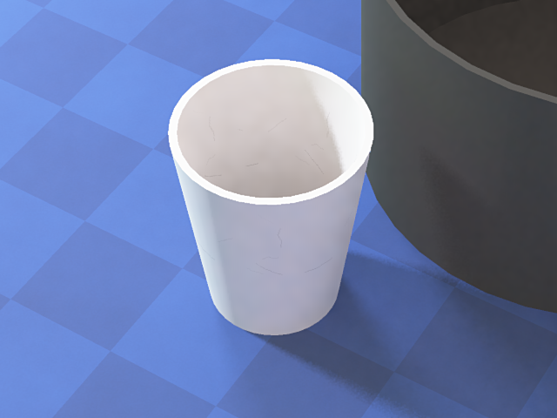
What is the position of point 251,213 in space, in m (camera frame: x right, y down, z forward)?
(-0.009, 0.002, 0.565)

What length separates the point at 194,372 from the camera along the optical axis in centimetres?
62.1

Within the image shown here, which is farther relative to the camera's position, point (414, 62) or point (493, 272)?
point (493, 272)

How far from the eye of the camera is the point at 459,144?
1.954ft

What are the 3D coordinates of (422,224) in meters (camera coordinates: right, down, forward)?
(0.058, 0.006, 0.647)

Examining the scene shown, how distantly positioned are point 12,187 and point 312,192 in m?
0.177

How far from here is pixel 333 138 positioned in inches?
24.27

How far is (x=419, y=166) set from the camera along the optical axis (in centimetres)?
62.5

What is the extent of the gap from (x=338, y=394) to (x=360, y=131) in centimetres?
10.1

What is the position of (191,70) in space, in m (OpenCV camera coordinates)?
(-0.040, -0.064, 0.736)

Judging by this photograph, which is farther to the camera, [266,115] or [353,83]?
[353,83]

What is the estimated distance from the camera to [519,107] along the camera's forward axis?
563 mm

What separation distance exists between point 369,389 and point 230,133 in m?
0.112

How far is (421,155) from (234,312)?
0.095m

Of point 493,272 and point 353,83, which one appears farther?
point 353,83

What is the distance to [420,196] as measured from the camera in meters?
0.636

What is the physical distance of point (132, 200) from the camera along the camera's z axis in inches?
26.84

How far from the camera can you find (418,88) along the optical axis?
0.597 meters

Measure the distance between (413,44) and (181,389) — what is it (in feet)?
0.520

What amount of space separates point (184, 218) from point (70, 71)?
4.20 inches

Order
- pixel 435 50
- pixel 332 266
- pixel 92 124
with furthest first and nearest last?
pixel 92 124
pixel 332 266
pixel 435 50

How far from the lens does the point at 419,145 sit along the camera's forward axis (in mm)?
617

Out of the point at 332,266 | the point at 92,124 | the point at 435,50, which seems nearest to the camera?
the point at 435,50
